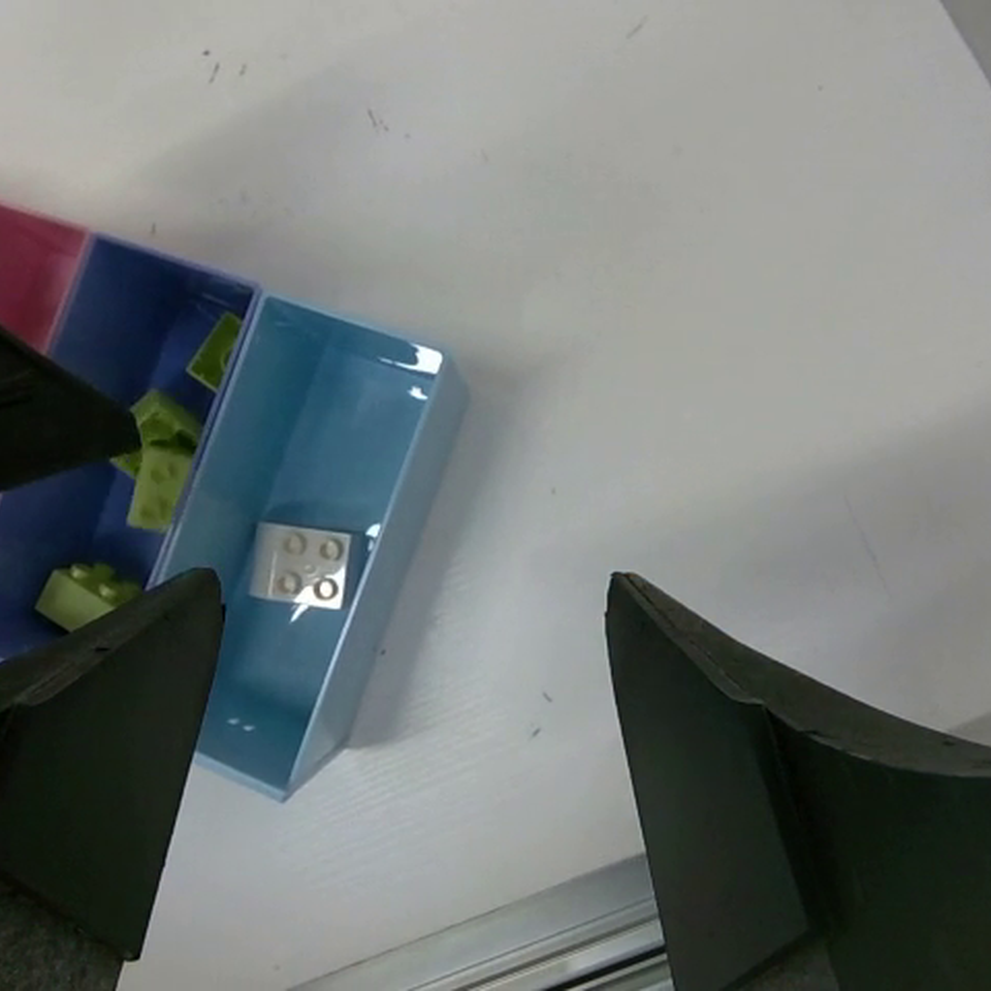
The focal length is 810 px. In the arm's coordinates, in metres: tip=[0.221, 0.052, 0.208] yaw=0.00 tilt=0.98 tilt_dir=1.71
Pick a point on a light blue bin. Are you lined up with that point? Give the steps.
Light blue bin: at (362, 444)
Spot straight below the gripper: (525, 577)
Offset right in the picture ~ -0.069 m
Offset up in the picture ~ 0.057 m
Picture right, in the arm's axes = (cos(yaw), sin(yaw)) = (cos(0.00), sin(0.00)) = (1.000, 0.000)
Picture up, in the arm's axes = (-sin(yaw), cos(yaw)) = (0.000, 1.000)
Move = offset right * picture right + offset up * picture up = -0.069 * (1.000, 0.000) + 0.057 * (0.000, 1.000) = (-0.069, 0.057) m
Target = tip + move = (0.221, 0.052) + (-0.069, 0.057) = (0.152, 0.109) m
Length of the move = sqrt((-0.069)**2 + 0.057**2) = 0.089 m
Lined up (within 0.02 m)? 0.089 >= 0.02, so no
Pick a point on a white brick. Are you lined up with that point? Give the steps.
White brick: at (302, 566)
Spot straight below the gripper: (525, 577)
Offset right in the picture ~ -0.089 m
Offset up in the picture ~ 0.004 m
Picture right, in the arm's axes = (cos(yaw), sin(yaw)) = (cos(0.00), sin(0.00)) = (1.000, 0.000)
Picture up, in the arm's axes = (-sin(yaw), cos(yaw)) = (0.000, 1.000)
Move = offset right * picture right + offset up * picture up = -0.089 * (1.000, 0.000) + 0.004 * (0.000, 1.000) = (-0.089, 0.004) m
Target = tip + move = (0.221, 0.052) + (-0.089, 0.004) = (0.132, 0.056) m
Length of the move = sqrt((-0.089)**2 + 0.004**2) = 0.089 m
Lined up (within 0.02 m)? 0.089 >= 0.02, so no
